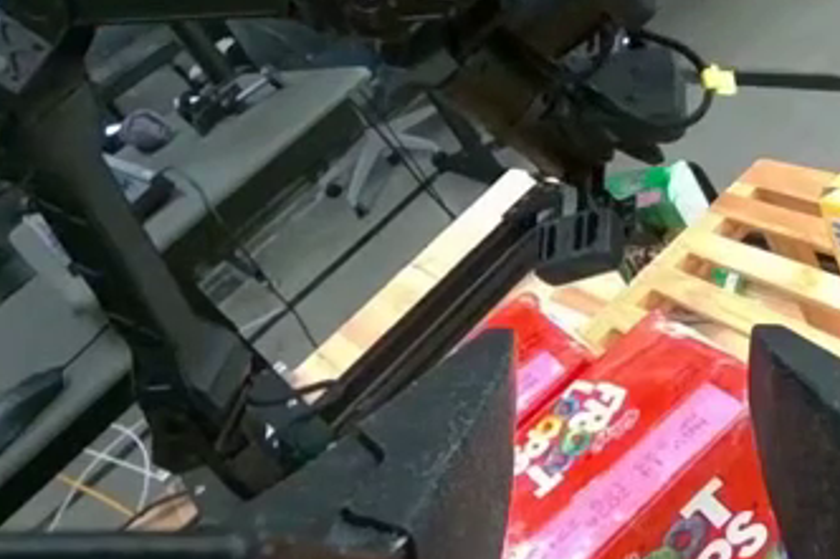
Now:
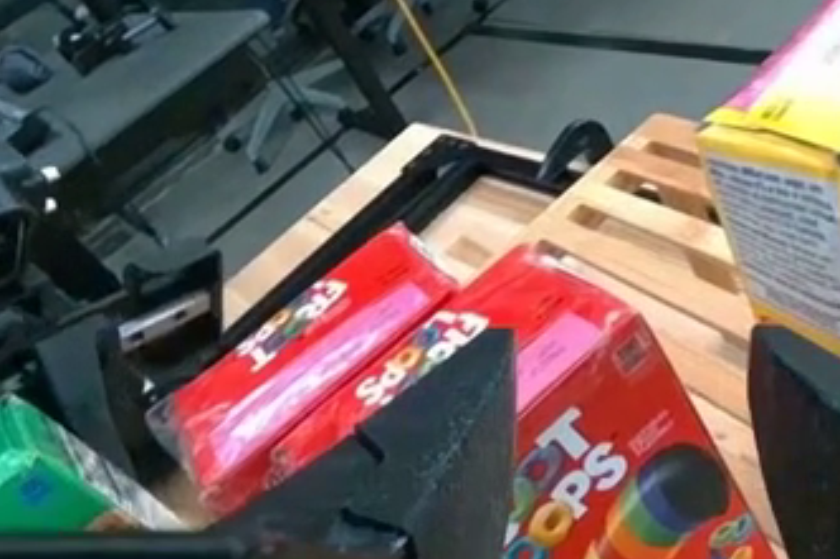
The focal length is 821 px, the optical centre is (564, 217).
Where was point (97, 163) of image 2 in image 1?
[218, 219]
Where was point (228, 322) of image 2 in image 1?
[341, 370]
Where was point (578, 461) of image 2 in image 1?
[720, 530]
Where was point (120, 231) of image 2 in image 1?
[232, 277]
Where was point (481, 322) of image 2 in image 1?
[619, 393]
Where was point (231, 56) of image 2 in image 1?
[336, 111]
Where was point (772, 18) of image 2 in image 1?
out of view
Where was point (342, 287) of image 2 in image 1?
hidden
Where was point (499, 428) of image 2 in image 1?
on the gripper
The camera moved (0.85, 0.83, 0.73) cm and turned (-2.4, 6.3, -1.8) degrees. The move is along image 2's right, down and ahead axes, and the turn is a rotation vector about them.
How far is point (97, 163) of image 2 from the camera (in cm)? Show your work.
Match in image 1: (218, 219)
Lens distortion: small
Corrected for the turn = (218, 219) rotated by (2.4, -6.3, 1.8) degrees = (106, 171)
Parallax in x = 106 - 97 = 9 px, too small to triangulate
Depth by eye ~ 96.0 cm
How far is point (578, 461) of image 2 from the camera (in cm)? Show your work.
Match in image 1: (720, 530)
Lens distortion: small
Corrected for the turn = (720, 530) rotated by (2.4, -6.3, 1.8) degrees = (617, 490)
Parallax in x = 617 - 578 = 39 px
Pixels from centre = 617 - 564 = 53 px
Depth = (focal length * move right - pixels from centre * move ahead) / parallax = (821 * 0.85 - 53 * 0.73) / 39 = (697.85 - 38.69) / 39 = 659.16 / 39 = 16.9 cm
